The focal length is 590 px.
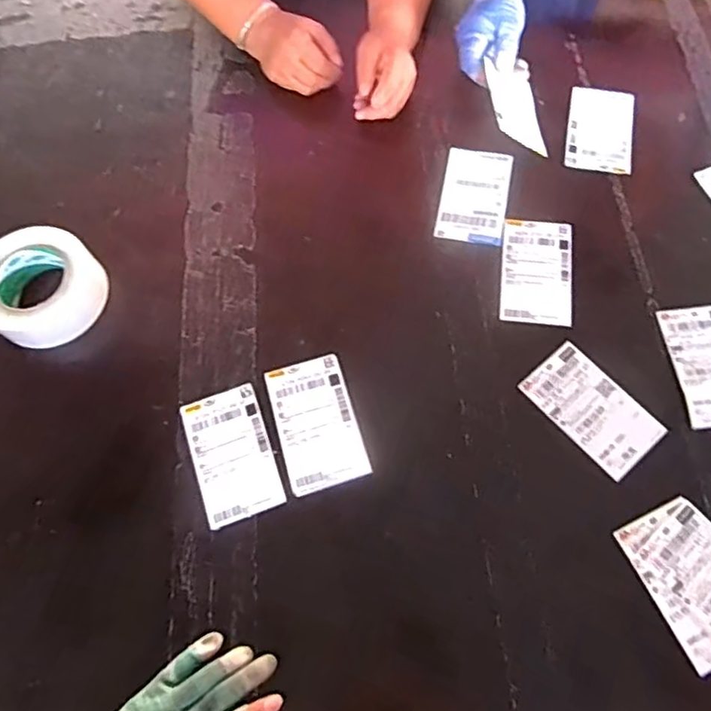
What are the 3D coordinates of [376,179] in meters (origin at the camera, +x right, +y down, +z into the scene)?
(0.029, -0.219, 0.742)

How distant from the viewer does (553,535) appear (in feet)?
1.878

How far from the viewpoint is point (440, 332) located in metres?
0.656

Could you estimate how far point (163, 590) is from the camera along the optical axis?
1.864 ft

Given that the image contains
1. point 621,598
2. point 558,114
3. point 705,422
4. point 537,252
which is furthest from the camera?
point 558,114

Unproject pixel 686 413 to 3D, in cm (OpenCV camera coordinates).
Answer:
(35.1, 6.1, 61.0)

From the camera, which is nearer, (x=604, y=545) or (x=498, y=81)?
(x=604, y=545)

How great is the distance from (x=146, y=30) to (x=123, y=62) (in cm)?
6.3

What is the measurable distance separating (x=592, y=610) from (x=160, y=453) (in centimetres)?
45.4

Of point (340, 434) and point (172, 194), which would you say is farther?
point (172, 194)

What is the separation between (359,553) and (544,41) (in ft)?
2.343

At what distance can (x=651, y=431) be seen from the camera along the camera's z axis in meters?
0.605

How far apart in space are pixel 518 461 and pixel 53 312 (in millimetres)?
519

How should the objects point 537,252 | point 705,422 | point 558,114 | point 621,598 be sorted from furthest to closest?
point 558,114, point 537,252, point 705,422, point 621,598

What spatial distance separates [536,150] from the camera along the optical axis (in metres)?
0.708

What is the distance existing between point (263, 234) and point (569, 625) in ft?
1.743

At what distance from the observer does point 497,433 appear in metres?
0.611

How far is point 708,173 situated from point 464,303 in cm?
36.9

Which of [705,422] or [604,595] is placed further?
[705,422]

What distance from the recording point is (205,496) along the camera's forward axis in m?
0.599

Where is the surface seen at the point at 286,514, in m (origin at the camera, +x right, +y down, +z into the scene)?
(-0.066, 0.157, 0.590)

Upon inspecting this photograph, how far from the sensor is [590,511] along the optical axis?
57.6cm

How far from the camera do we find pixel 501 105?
2.317ft
